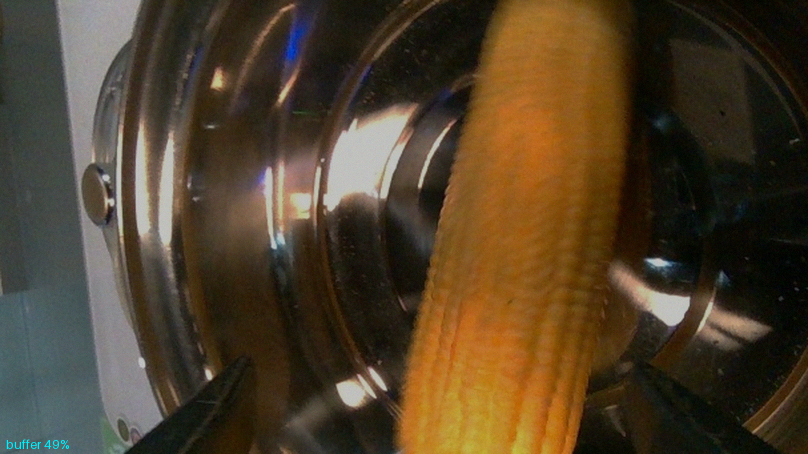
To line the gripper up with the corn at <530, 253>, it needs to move 2.6 centimetres to the right.
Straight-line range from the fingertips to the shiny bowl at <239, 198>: 14.7 centimetres.
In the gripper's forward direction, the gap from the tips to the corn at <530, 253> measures 4.4 centimetres.
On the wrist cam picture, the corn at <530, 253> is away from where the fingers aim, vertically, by 0.2 centimetres up.
